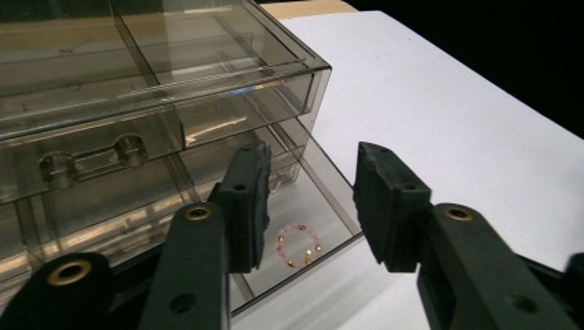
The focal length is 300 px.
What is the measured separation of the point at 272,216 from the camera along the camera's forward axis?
211mm

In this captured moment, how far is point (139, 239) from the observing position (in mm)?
164

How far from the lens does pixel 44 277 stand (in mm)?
56

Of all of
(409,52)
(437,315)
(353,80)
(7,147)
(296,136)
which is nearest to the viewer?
(437,315)

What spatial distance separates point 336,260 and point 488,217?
14.6cm

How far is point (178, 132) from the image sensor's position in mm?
136

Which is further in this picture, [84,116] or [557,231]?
[557,231]

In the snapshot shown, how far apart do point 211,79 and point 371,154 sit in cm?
8.2

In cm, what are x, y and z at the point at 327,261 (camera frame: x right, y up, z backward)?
(1.6, -4.6, -14.1)

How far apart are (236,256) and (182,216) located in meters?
0.020

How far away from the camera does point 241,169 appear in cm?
8.8

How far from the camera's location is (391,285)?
0.195 meters

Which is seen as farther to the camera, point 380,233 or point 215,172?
point 215,172

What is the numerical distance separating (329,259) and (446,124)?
0.259 meters

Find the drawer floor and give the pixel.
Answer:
(324, 206)

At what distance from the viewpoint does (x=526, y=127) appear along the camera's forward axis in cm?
35.7

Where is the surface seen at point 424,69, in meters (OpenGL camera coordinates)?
(0.180, 0.130, -0.403)

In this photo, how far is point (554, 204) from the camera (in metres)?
0.278
